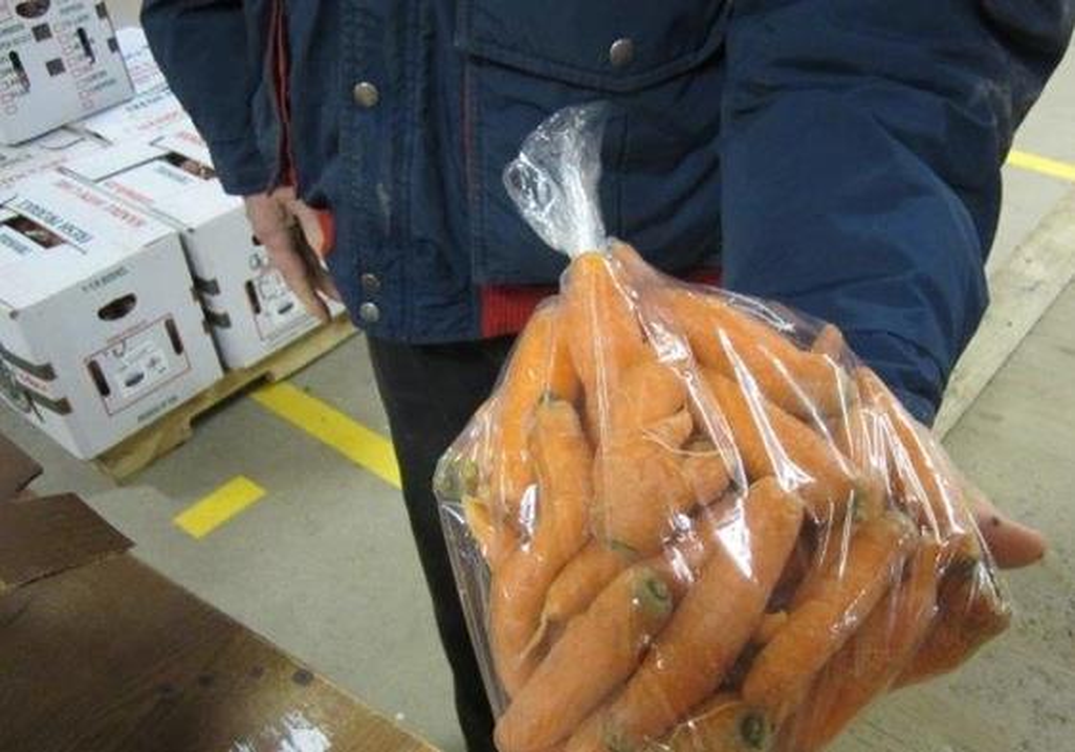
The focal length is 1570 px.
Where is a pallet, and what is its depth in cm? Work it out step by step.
Pixel: (215, 397)
Edge pixels: (102, 471), (349, 322)
Apparent size = sqrt((349 - 102)^2 + (471 - 322)^2) = 288 px
Physical size: about 57.0 cm
Distance = focal length * physical size / apparent size = 1570 * 57.0 / 288 = 310.7 cm
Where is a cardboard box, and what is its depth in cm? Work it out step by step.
Pixel: (205, 240)
Edge pixels: (131, 144), (284, 345)
Apparent size = sqrt((284 - 131)^2 + (345 - 144)^2) = 253 px
Physical size: about 49.7 cm
Distance = focal length * physical size / apparent size = 1570 * 49.7 / 253 = 308.4 cm
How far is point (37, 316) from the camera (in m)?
2.792
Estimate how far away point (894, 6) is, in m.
1.662
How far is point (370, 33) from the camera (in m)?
1.861
